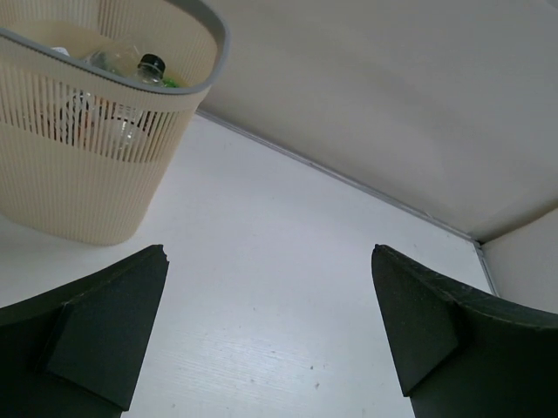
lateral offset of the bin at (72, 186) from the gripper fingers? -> left 22.8 centimeters
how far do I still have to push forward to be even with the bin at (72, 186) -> ~18.2 centimeters
